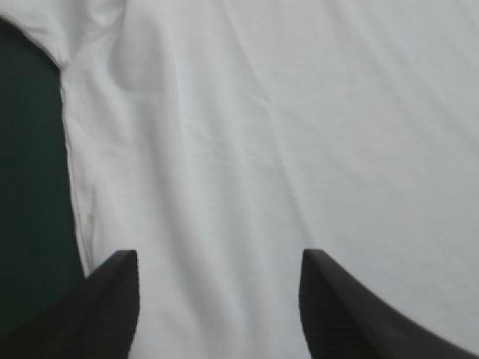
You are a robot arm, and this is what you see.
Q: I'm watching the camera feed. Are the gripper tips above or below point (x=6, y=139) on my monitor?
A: Below.
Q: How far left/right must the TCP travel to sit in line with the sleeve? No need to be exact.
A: Left: 11 cm.
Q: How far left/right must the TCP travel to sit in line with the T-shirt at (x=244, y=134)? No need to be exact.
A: Right: 2 cm.
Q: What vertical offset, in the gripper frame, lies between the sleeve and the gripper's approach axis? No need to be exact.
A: Up: 7 cm.
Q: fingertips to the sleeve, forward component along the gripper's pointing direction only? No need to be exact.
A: Around 19 cm.
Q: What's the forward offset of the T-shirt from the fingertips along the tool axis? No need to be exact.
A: Around 17 cm.
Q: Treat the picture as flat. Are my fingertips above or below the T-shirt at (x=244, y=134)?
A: Below.
